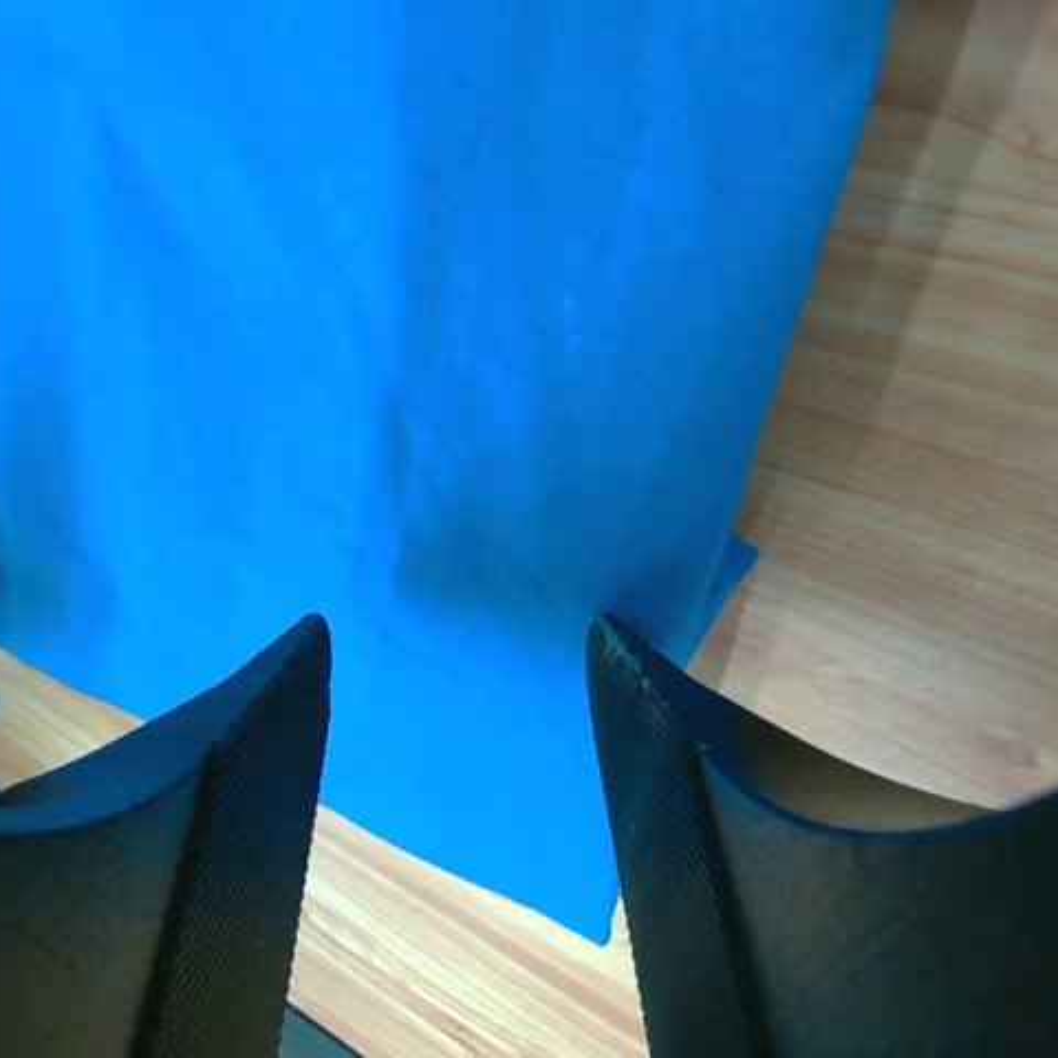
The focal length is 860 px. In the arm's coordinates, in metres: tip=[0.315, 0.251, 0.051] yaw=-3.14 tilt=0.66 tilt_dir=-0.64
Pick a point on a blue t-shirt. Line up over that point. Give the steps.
Blue t-shirt: pixel (375, 314)
Where the gripper would land: (500, 605)
Error right in the picture ≈ -0.024 m
Error up in the picture ≈ 0.052 m
Picture right, in the arm's axes = (cos(yaw), sin(yaw)) = (cos(-3.14), sin(-3.14)) = (-1.000, -0.002)
Picture up, in the arm's axes = (-sin(yaw), cos(yaw)) = (0.002, -1.000)
Move = error right × picture right + error up × picture up = -0.024 × (-1.000, -0.002) + 0.052 × (0.002, -1.000) = (0.024, -0.052) m
Goal = tip + move = (0.315, 0.251) + (0.024, -0.052) = (0.339, 0.199) m
Length of the move = √(0.024² + (-0.052)²) = 0.057 m
Lined up before the move (within 0.02 m)? 0.057 ≥ 0.02, so no
